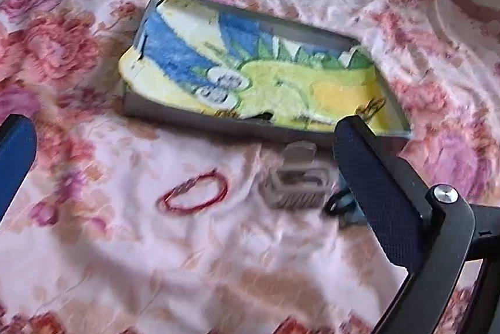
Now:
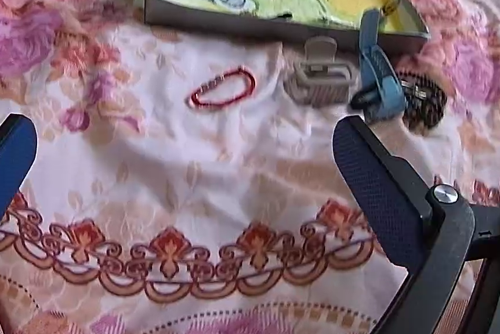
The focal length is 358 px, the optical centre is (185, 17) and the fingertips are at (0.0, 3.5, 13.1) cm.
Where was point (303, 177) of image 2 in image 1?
[267, 289]
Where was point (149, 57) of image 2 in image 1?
[123, 154]
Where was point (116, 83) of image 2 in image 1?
[87, 181]
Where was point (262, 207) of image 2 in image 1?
[222, 318]
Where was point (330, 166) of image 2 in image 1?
[295, 280]
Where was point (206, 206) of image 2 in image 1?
[167, 312]
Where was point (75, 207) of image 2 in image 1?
[39, 300]
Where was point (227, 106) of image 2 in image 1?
[197, 211]
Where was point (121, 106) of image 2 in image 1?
[90, 206]
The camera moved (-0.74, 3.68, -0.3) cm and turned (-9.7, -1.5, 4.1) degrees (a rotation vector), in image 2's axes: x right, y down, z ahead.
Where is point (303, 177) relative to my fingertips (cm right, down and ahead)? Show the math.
Same point in image 1: (267, 289)
Lens distortion: too large to triangulate
Depth ≈ 20.5 cm
Right of the camera ≈ 7.6 cm
Down from the camera ≈ 10.3 cm
From the fingertips = (right, down, depth) - fingertips = (7.6, 10.3, 20.5) - (0.0, 3.5, 13.1) = (7.6, 6.8, 7.4) cm
Between the fingers? no
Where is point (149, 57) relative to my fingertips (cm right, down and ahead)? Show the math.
Same point in image 1: (123, 154)
Lens distortion: too large to triangulate
Depth ≈ 32.1 cm
Right of the camera = (x - centre x) · depth / focal length = (149 - 185) · 32.1 / 358 = -3.2 cm
Down from the camera = (y - centre y) · depth / focal length = (57 - 17) · 32.1 / 358 = 3.6 cm
From the fingertips = (right, down, depth) - fingertips = (-3.2, 3.6, 32.1) - (0.0, 3.5, 13.1) = (-3.2, 0.1, 19.0) cm
Between the fingers? no
